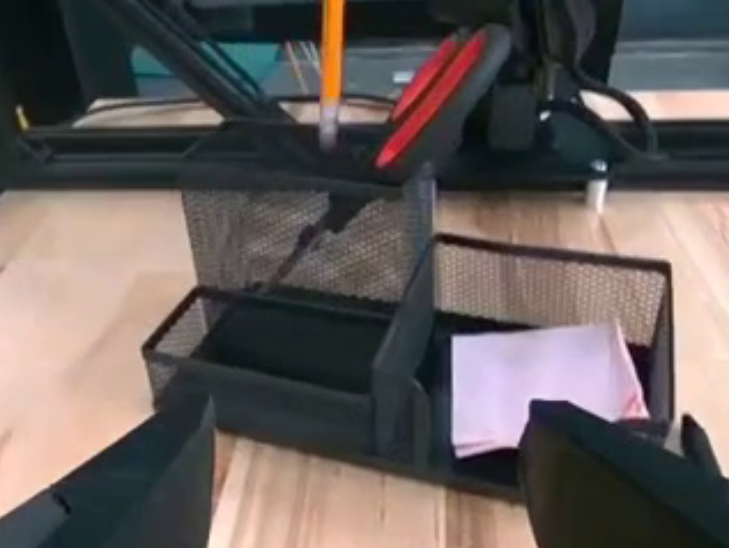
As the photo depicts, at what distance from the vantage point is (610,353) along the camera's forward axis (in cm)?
32.4

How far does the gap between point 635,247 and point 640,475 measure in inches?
15.01

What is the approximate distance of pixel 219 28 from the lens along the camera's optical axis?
2.565 feet

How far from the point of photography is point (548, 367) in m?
0.323

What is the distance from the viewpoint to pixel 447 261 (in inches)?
14.07

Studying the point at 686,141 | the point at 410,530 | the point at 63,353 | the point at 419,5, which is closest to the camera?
the point at 410,530

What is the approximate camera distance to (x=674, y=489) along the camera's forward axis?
0.247 feet

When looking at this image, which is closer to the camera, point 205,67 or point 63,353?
point 63,353

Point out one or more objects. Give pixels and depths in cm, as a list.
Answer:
- organizer [408, 346]: 32.2 cm

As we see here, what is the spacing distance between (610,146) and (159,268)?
295 mm

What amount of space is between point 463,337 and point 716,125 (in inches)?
11.68

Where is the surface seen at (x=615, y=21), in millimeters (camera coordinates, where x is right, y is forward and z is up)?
(254, 786, 256)

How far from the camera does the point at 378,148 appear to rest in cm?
30.0

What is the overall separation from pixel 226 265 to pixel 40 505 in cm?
27.1

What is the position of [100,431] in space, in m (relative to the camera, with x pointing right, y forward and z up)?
(-0.117, 0.320, -0.070)

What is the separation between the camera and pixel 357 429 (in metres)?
0.289

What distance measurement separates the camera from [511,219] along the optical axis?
46.9 cm

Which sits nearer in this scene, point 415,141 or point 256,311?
point 415,141
